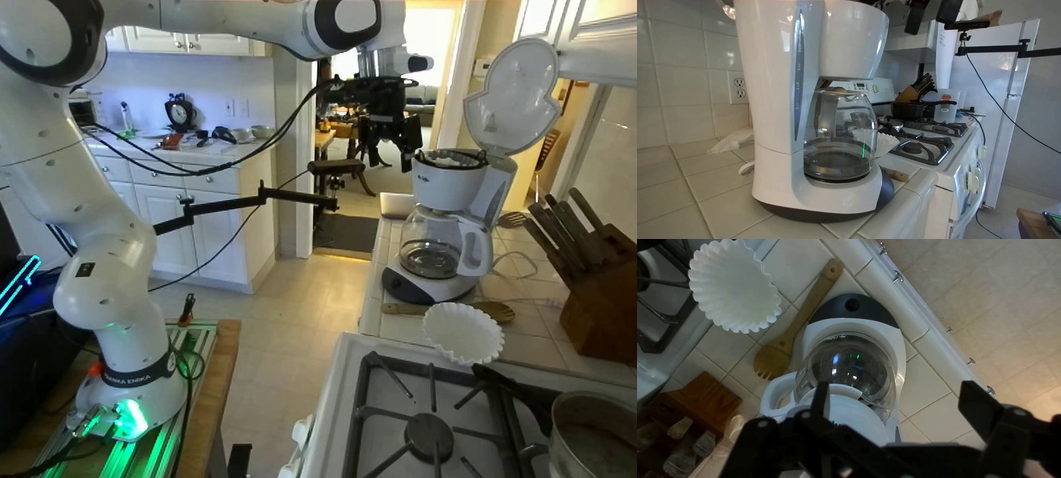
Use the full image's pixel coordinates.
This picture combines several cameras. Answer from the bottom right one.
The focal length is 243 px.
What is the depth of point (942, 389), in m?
0.488
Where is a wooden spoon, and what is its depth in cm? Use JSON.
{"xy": [797, 321], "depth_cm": 44.6}
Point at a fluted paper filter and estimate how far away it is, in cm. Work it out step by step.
Location: (734, 288)
Edges: (699, 306), (764, 269)
Apparent size = √((764 - 699)² + (306 - 269)²) = 75 px
Physical size ≈ 11.1 cm
Distance from the camera = focal length × physical size / apparent size = 243 × 11.1 / 75 = 36.0 cm
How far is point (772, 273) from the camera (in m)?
0.416
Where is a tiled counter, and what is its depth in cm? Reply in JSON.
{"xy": [929, 385], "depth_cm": 48.7}
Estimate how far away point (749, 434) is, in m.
0.100
